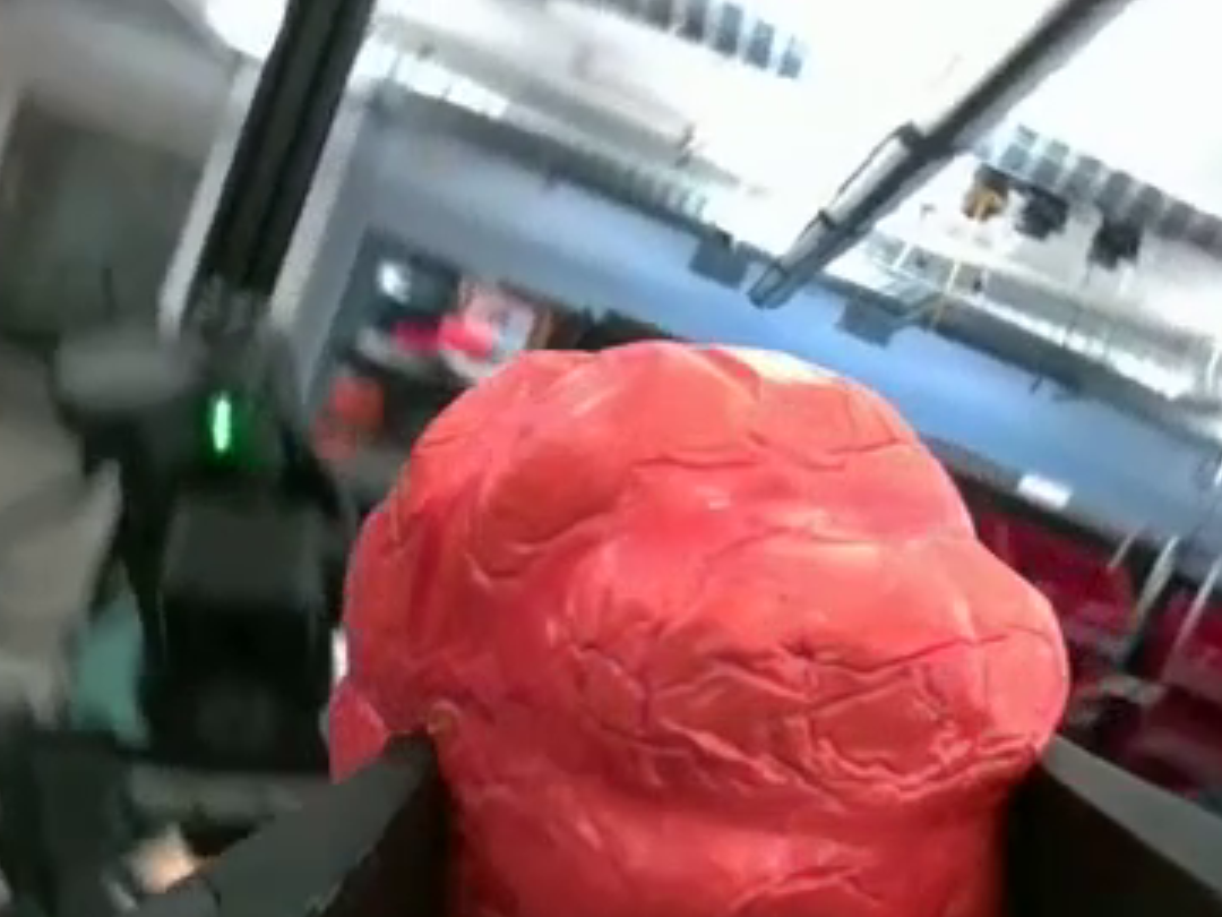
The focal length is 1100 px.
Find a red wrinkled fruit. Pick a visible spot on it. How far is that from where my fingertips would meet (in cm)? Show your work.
Where the fingertips would meet: pixel (710, 773), depth ≈ 10.9 cm
Red wrinkled fruit: pixel (694, 626), depth ≈ 9.3 cm
Ahead = object depth − fingertip depth = 9.3 − 10.9 = -1.6 cm
Right of the fingertips ≈ -0.3 cm
Down from the fingertips ≈ -1.5 cm
Total distance = √(ahead² + right² + down²) = √((-1.6)² + (-0.3)² + (-1.5)²) = 2.2 cm
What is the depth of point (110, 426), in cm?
33.6
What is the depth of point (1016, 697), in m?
0.096
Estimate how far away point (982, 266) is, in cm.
419.3
